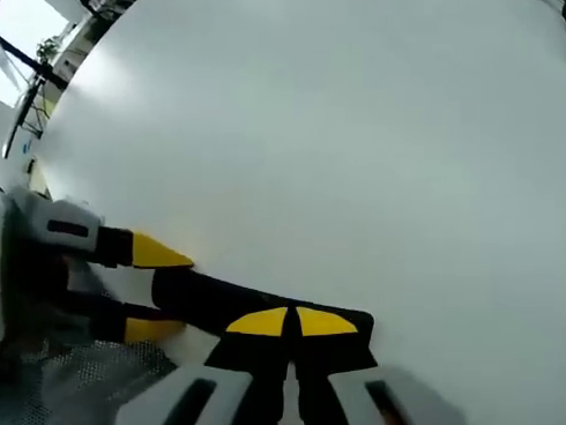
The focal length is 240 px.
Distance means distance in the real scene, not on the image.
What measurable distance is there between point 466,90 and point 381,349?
0.195m

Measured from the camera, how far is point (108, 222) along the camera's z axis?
208 mm

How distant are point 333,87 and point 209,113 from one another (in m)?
0.106

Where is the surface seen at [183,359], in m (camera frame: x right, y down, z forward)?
(-0.079, 0.116, 0.154)

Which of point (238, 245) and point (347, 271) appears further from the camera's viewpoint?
point (238, 245)

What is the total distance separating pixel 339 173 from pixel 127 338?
0.573 feet

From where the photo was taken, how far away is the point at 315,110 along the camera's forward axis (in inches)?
6.43

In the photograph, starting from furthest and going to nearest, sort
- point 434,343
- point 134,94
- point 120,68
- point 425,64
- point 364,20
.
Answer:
point 120,68 → point 134,94 → point 364,20 → point 425,64 → point 434,343

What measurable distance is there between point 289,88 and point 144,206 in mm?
159

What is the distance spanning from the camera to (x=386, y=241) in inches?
5.25

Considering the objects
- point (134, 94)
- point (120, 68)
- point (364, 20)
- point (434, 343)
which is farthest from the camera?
point (120, 68)

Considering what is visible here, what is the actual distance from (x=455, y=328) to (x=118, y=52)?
62.5cm

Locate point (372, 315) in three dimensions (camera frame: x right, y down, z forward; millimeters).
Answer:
(51, 61, 126)

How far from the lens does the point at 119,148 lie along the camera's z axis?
0.228 metres

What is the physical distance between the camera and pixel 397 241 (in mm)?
131

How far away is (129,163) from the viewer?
21.4 centimetres

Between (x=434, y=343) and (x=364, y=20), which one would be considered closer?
(x=434, y=343)

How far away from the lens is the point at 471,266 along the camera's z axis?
11.4 centimetres

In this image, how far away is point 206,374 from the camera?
5.6 centimetres

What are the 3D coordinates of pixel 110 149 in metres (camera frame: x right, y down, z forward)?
(-0.211, -0.073, 0.235)

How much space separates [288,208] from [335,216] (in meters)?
0.030

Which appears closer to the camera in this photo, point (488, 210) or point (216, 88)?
point (488, 210)

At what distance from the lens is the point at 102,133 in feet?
0.832
